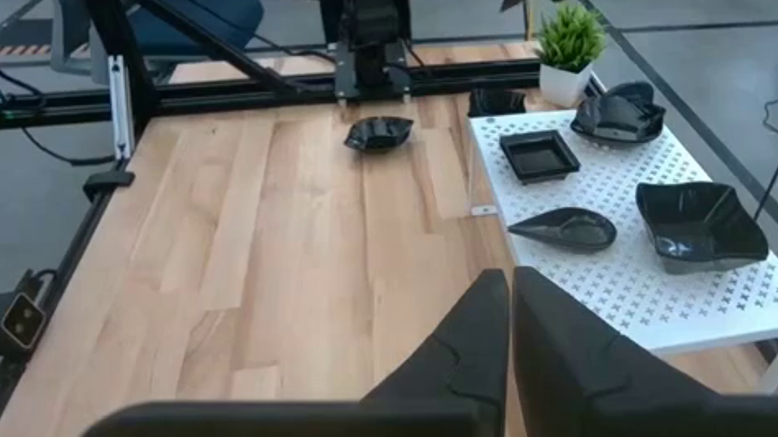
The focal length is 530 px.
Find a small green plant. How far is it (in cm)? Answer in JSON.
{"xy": [572, 38], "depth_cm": 81.1}
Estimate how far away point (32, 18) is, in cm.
292.3
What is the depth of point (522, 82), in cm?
92.1
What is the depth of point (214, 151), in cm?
77.6
